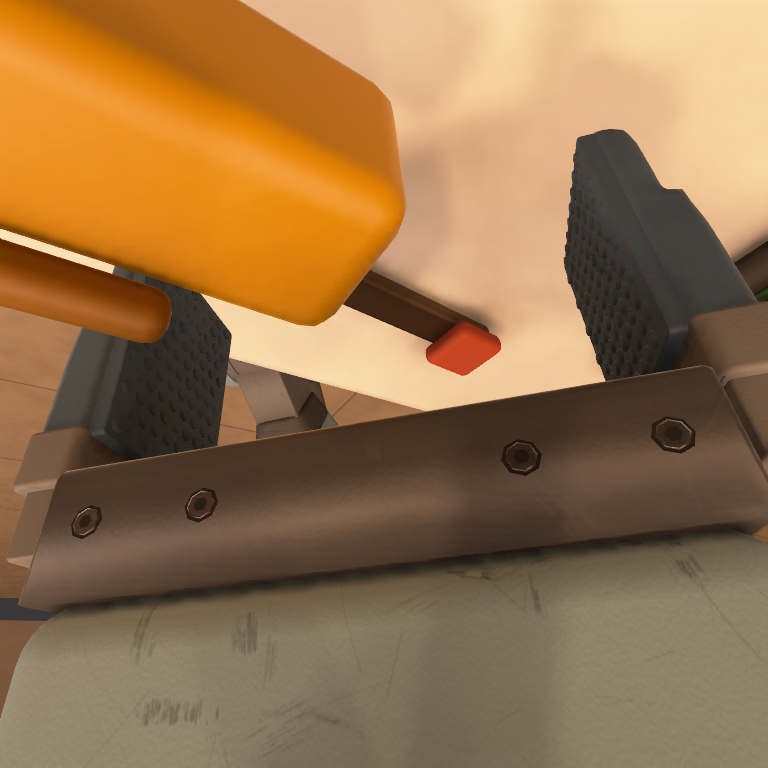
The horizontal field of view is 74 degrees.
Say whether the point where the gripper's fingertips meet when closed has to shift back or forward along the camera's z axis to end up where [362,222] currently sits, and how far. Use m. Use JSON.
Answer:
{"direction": "back", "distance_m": 0.060}

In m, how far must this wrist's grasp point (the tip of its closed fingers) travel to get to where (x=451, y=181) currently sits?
0.070

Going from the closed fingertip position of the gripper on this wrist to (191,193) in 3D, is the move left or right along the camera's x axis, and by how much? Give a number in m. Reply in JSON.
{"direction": "left", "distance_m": 0.021}

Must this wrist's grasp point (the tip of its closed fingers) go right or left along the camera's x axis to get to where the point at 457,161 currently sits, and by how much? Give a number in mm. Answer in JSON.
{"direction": "right", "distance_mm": 28}

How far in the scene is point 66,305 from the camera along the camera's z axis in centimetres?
6.5

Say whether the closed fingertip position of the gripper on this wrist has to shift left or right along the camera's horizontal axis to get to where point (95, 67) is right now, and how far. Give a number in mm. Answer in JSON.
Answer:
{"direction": "left", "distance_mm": 26}

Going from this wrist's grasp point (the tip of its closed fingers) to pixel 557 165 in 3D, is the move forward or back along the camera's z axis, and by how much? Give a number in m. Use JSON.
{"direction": "forward", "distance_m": 0.049}

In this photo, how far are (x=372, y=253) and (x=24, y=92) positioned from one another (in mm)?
42

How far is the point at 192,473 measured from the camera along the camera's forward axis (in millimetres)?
73

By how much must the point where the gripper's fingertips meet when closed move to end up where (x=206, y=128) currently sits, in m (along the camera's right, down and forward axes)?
(-0.017, 0.005, -0.071)

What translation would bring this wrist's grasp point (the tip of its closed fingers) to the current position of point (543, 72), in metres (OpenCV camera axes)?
(0.050, -0.059, 0.023)

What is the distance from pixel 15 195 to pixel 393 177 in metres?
0.046

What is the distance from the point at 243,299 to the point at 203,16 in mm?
35

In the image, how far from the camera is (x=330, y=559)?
6.2 cm

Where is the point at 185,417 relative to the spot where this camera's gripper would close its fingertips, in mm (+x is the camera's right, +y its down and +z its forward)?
(-43, 41, -11)

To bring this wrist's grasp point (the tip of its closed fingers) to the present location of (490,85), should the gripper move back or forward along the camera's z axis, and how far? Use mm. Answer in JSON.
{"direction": "forward", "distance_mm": 25}

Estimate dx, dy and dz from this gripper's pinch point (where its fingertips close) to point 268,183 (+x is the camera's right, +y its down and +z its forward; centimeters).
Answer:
(-1.1, 0.9, -6.6)

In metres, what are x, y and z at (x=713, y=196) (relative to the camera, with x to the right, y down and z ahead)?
(0.125, -0.071, 0.192)

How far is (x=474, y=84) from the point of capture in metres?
0.152

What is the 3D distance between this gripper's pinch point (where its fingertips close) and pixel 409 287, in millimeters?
96
